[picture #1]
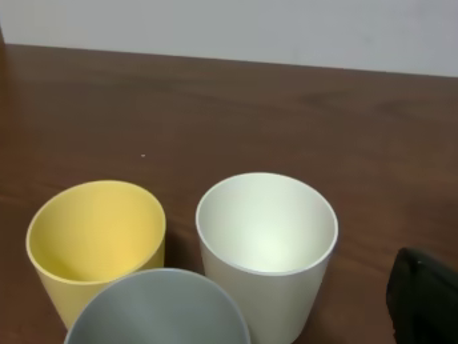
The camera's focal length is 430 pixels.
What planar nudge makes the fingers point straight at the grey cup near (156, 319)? left 1.0 cm and down 12.1 cm
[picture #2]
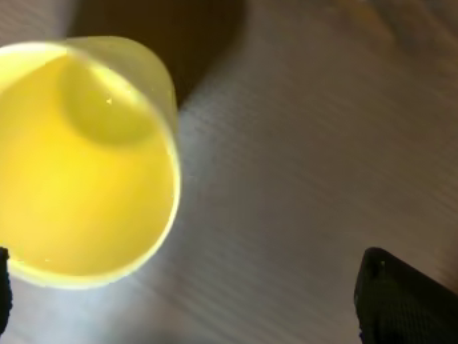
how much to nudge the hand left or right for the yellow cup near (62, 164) left 4.8 cm
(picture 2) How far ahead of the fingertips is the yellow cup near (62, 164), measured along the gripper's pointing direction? 8.6 cm
